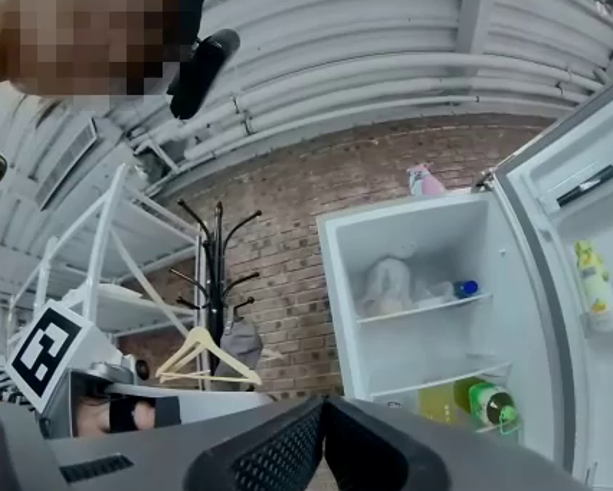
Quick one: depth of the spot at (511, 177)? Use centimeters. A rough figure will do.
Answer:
37cm
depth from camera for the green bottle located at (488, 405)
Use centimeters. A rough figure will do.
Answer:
35cm
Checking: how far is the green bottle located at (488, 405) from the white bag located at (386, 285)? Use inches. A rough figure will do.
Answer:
18in
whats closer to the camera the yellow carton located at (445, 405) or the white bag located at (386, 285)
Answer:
the yellow carton
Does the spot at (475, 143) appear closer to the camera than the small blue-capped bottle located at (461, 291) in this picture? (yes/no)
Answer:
no
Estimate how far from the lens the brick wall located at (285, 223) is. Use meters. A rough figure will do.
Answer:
1.25m
